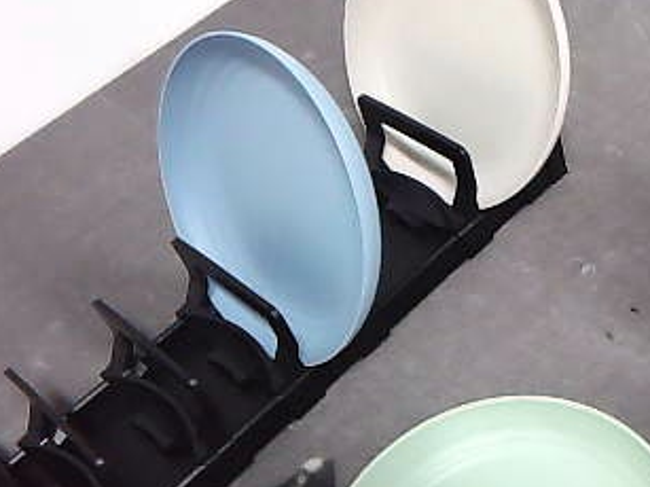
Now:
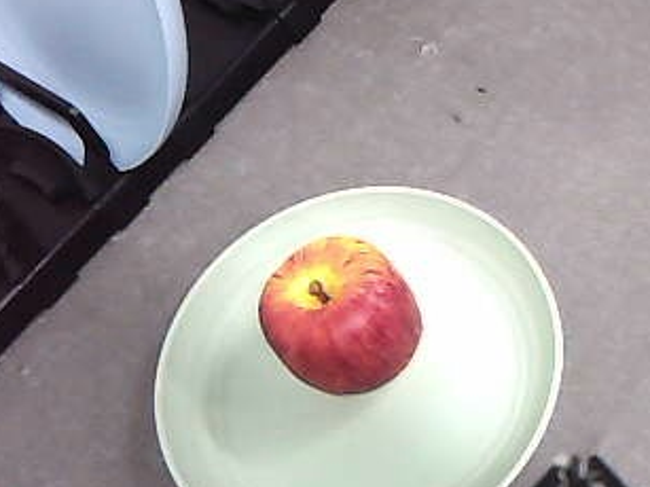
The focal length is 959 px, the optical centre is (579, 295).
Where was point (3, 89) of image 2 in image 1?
[214, 287]
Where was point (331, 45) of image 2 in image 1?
[500, 261]
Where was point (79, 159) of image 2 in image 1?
[271, 353]
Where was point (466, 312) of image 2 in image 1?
out of view
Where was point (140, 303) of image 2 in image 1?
out of view
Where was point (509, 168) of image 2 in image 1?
out of view
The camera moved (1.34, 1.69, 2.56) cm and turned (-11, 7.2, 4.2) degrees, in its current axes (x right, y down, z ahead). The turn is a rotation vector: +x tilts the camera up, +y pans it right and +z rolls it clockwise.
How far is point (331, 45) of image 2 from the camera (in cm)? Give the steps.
Same point in image 1: (500, 261)
Lens distortion: small
With the camera's turn undone = (500, 261) rotated by (11, -7.2, -4.2) degrees = (363, 81)
Disparity in y = 81 - 45 = 36 px
Pixels from centre = 81 - 295 = -214 px
Depth = (focal length * move down - pixels from centre * move ahead) / disparity = (959 * 1.69 - (-214) * 2.56) / 36 = (1620.71 - (-547.84)) / 36 = 2168.55 / 36 = 60.2 cm
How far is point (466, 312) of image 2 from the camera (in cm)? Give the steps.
Same point in image 1: out of view, so can't triangulate
Depth by eye: about 50.4 cm
